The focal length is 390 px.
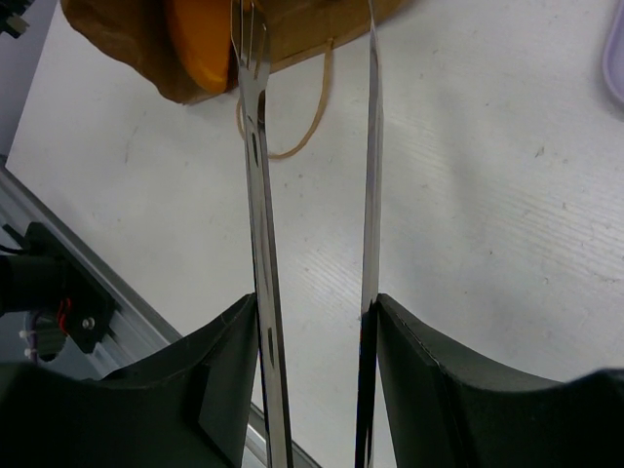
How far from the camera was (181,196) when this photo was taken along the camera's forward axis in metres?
0.38

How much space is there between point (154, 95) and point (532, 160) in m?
0.37

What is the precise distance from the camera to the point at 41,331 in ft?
1.52

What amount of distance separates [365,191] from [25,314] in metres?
0.47

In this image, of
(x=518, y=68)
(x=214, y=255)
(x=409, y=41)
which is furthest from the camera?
(x=214, y=255)

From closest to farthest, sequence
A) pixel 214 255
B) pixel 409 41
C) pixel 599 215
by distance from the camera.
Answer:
pixel 599 215
pixel 409 41
pixel 214 255

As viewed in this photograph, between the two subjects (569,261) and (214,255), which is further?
(214,255)

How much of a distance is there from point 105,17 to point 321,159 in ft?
0.61

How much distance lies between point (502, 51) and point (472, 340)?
18.8 cm

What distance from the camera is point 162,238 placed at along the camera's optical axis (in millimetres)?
390

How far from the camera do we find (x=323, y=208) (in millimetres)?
302

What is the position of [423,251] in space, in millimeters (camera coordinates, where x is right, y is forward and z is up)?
(71, 262, -7)

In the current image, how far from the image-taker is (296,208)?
1.029 feet

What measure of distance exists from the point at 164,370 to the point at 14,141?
0.67 meters

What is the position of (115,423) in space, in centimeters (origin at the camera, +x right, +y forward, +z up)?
(-2.6, 4.8, -2.3)

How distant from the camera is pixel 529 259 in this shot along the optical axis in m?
0.23

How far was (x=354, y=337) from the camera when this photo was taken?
28.2 cm

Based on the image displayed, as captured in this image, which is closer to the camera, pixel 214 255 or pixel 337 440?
pixel 337 440

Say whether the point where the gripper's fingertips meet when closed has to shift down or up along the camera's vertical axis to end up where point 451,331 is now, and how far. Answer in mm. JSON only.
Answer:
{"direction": "down", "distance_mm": 42}

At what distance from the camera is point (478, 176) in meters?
0.25

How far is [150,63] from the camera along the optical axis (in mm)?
310

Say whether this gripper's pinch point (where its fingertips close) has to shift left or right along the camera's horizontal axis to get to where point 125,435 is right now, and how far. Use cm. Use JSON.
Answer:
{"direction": "left", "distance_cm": 2.4}

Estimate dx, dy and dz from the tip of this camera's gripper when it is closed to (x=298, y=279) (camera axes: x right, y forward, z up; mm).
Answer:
(-15, 159, -14)

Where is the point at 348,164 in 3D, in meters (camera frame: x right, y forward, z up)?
(0.022, 0.294, 0.058)

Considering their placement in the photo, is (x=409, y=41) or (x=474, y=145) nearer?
(x=474, y=145)

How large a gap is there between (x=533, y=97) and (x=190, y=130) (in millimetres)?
300

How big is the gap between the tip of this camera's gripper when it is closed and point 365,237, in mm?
140
